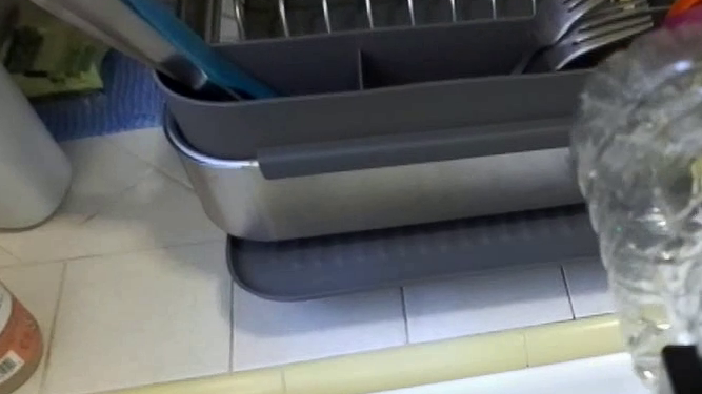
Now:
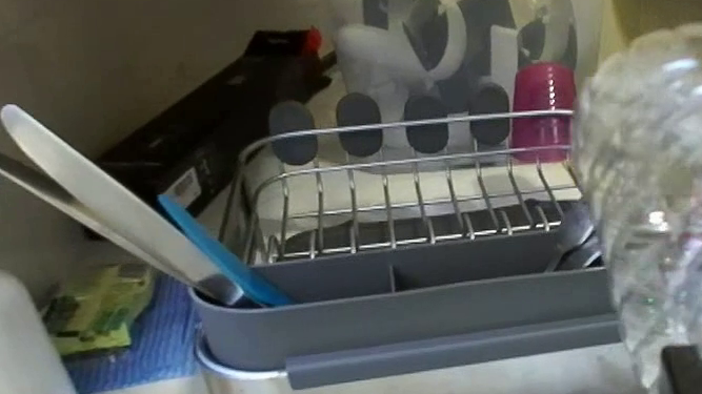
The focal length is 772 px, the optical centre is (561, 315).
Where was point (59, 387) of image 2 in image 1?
[37, 142]
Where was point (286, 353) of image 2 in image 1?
[257, 143]
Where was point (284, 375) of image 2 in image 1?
[256, 165]
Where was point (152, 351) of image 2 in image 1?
[126, 96]
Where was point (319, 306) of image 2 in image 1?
[286, 101]
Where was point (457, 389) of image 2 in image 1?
[428, 182]
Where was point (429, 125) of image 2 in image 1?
out of view
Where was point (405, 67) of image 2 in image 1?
out of view
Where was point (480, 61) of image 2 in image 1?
out of view
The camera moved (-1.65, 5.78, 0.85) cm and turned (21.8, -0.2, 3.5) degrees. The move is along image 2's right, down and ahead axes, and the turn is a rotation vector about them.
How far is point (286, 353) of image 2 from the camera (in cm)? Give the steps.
Same point in image 1: (257, 143)
Lens distortion: small
Without the rotation = (257, 143) rotated by (-21.8, 0.2, -3.5) degrees = (261, 459)
Disparity in y = 459 - 353 = 106 px
Pixels from centre = 459 - 315 = 144 px
Depth = (focal length * move down - pixels from centre * move ahead) / disparity = (772 * 5.78 - 144 * 0.85) / 106 = (4462.16 - 122.4) / 106 = 4339.76 / 106 = 40.9 cm
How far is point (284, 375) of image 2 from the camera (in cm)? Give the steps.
Same point in image 1: (256, 165)
Lens distortion: small
Without the rotation = (256, 165) rotated by (-21.8, 0.2, -3.5) degrees = (258, 481)
Disparity in y = 481 - 375 = 106 px
Pixels from centre = 481 - 315 = 166 px
Depth = (focal length * move down - pixels from centre * move ahead) / disparity = (772 * 5.78 - 166 * 0.85) / 106 = (4462.16 - 141.1) / 106 = 4321.06 / 106 = 40.8 cm
